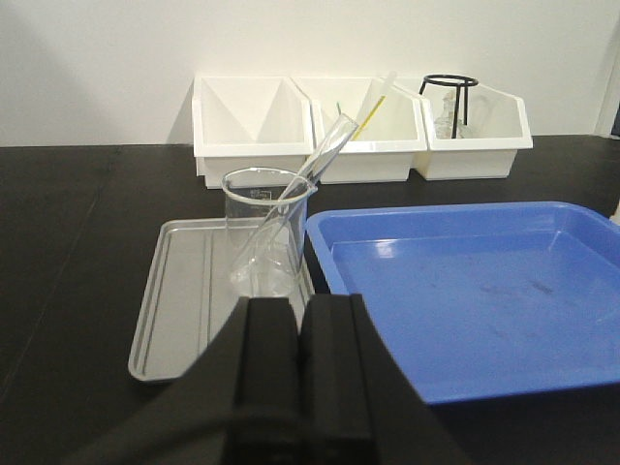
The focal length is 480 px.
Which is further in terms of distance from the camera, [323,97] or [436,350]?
[323,97]

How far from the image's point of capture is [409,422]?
7.3 cm

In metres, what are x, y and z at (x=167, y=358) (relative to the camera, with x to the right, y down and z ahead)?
(-0.095, 0.106, 0.351)

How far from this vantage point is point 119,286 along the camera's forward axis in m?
0.437

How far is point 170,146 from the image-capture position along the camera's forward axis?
80.9 centimetres

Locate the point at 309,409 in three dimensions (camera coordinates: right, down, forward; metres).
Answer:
(0.002, 0.032, 0.078)

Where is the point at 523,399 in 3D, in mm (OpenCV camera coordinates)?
(154, 127, 329)

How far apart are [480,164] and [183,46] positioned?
492mm

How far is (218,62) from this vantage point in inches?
30.95

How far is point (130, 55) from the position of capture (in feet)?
2.487

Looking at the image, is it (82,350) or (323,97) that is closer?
(82,350)

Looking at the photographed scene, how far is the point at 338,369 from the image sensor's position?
0.280 feet

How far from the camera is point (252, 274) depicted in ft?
1.347

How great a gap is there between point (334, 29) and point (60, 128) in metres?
0.479

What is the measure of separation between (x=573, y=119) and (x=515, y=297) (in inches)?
26.80

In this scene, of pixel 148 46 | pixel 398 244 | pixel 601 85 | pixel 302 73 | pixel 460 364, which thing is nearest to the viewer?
pixel 460 364

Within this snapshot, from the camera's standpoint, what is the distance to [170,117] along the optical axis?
2.655ft

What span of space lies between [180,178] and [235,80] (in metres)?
0.216

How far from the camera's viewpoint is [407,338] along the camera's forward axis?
1.253 feet

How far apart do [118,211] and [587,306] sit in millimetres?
503

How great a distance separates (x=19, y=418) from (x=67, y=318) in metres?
0.102

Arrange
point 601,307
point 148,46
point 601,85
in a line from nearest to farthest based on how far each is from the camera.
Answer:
point 601,307 → point 148,46 → point 601,85

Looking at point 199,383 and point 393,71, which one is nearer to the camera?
point 199,383
